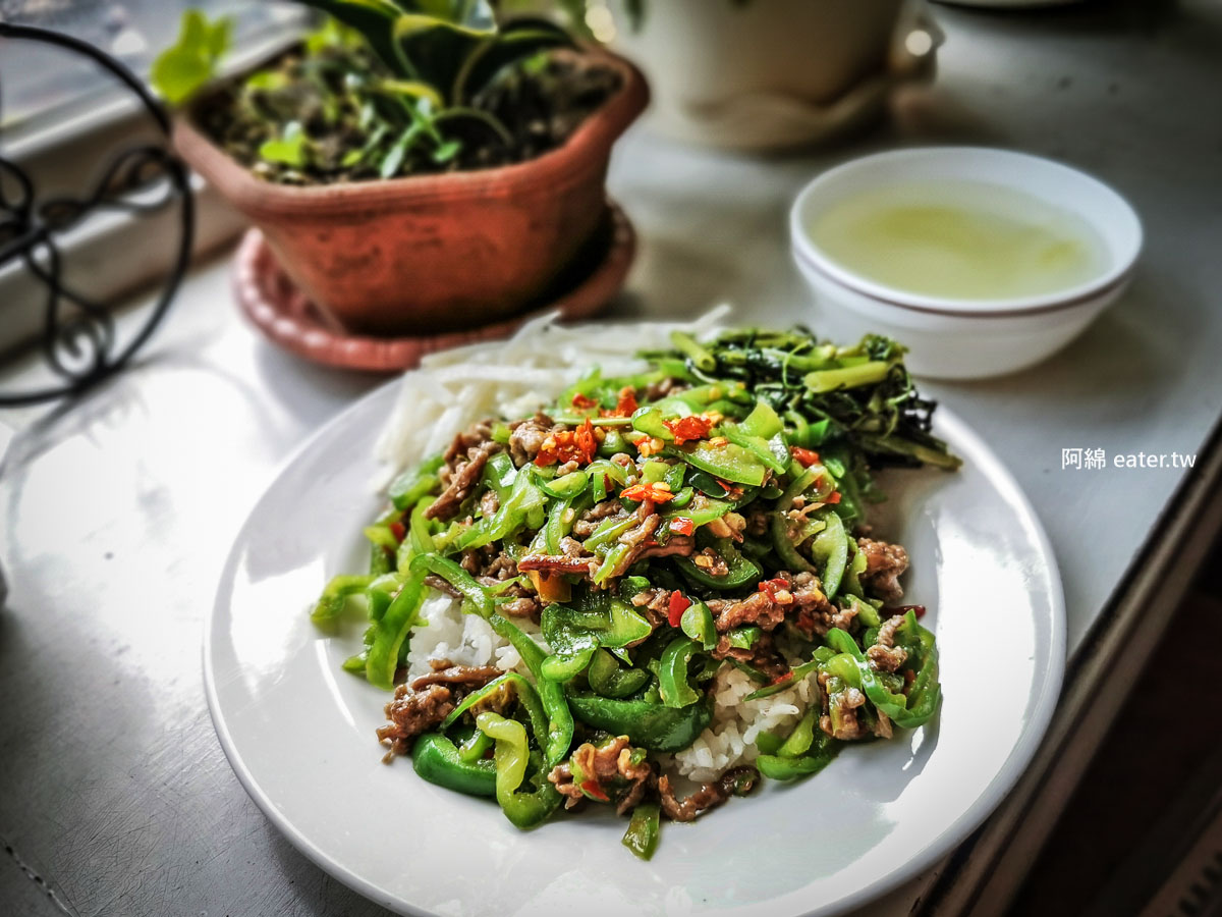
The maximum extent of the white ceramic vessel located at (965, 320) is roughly 125 mm.
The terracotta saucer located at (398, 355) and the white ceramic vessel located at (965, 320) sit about 215 mm from each other.
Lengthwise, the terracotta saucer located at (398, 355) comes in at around 155 mm.
